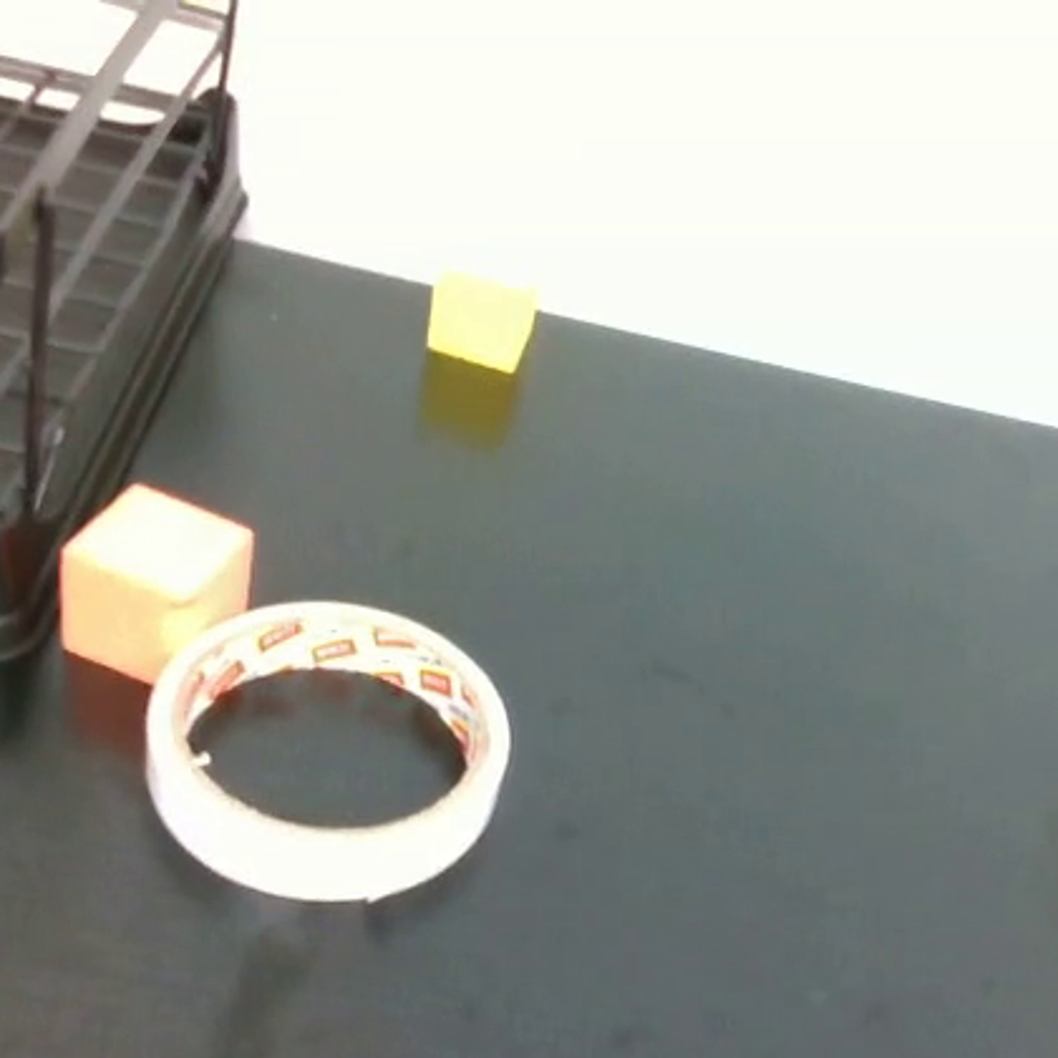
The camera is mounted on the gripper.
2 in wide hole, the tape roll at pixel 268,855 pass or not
no
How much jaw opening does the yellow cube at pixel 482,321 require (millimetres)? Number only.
38
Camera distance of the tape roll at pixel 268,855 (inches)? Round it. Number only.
15
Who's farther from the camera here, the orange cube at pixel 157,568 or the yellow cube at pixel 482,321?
yellow cube
